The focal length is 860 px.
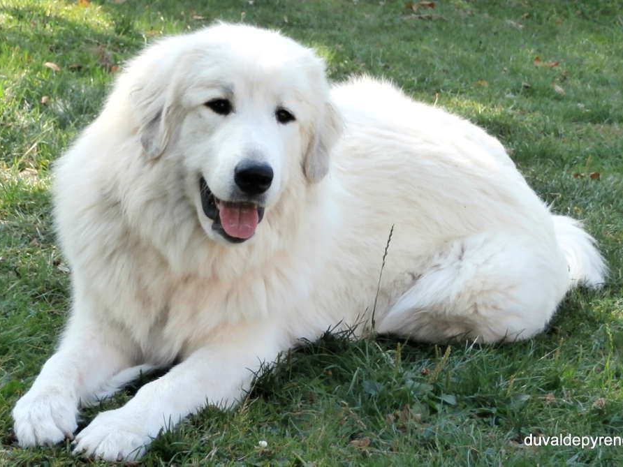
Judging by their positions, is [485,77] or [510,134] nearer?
[510,134]

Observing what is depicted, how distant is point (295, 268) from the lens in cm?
352

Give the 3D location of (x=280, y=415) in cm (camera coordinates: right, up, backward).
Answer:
(-11, -66, -312)

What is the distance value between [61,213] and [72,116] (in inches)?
89.7

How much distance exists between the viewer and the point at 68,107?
221 inches

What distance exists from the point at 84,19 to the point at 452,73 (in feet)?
11.6

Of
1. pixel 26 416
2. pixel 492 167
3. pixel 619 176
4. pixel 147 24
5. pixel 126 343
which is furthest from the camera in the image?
pixel 147 24

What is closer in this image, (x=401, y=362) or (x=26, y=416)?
(x=26, y=416)

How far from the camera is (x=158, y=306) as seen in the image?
333cm

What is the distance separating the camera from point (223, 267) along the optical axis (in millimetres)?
3309

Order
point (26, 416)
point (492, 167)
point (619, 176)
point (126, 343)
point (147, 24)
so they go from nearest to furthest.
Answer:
point (26, 416) → point (126, 343) → point (492, 167) → point (619, 176) → point (147, 24)

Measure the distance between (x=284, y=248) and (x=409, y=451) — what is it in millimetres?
984

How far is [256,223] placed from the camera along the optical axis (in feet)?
10.5

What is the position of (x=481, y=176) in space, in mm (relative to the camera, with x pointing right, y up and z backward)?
(848, 286, -4282)

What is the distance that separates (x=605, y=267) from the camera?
15.3 ft

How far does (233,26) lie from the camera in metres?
3.47

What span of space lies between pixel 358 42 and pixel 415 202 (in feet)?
17.3

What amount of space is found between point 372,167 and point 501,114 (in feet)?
10.8

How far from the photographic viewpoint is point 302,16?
9984mm

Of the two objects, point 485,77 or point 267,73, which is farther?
point 485,77

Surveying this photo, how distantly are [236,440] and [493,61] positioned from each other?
7.15 m

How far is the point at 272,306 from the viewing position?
3437 millimetres

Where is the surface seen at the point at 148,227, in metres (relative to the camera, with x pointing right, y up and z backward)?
(-0.62, 0.02, -3.23)
